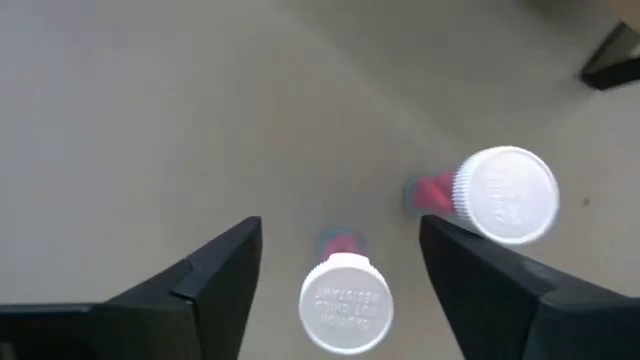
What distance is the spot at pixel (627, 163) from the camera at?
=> Roughly 14.0 cm.
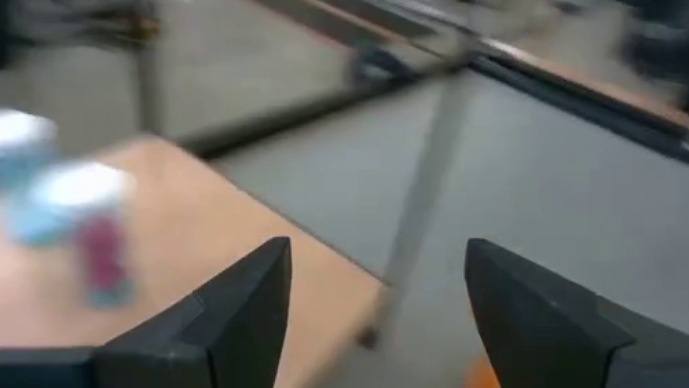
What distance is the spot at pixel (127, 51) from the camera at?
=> Roughly 236.5 cm.
